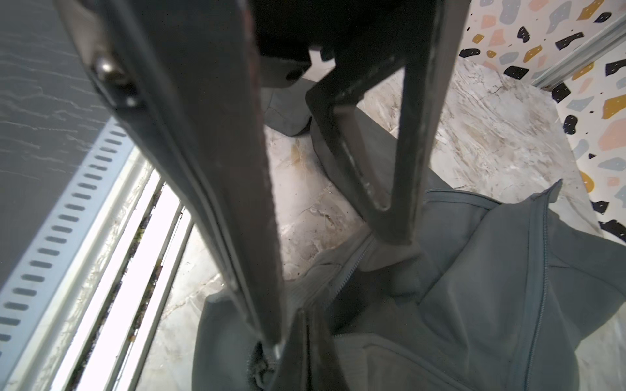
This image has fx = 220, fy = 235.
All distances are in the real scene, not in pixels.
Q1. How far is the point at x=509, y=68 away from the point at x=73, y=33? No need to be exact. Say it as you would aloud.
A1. Eighty-five centimetres

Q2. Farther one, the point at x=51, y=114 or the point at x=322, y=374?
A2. The point at x=51, y=114

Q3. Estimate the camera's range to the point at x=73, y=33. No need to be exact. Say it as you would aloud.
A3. Four centimetres

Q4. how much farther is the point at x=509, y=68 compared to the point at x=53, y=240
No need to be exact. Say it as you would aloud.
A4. Thirty-eight centimetres

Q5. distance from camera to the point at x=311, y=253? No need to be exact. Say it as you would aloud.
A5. Twenty-seven centimetres

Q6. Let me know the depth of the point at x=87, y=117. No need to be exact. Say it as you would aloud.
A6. Twenty-six centimetres

